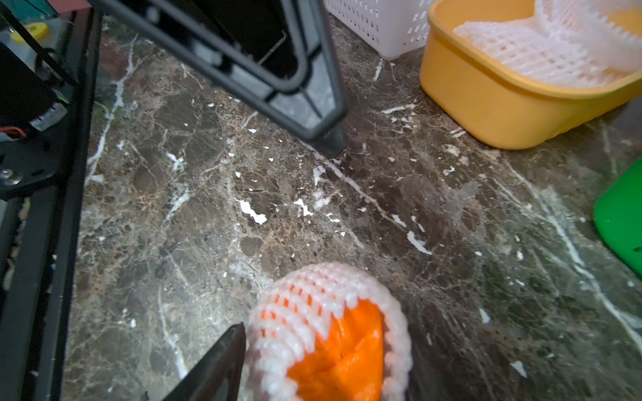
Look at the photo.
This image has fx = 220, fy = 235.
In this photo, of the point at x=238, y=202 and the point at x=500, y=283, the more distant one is the point at x=238, y=202.
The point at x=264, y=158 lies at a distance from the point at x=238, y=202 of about 2 inches.
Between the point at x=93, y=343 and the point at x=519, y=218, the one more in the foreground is the point at x=93, y=343.
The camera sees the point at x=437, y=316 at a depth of 6 inches.
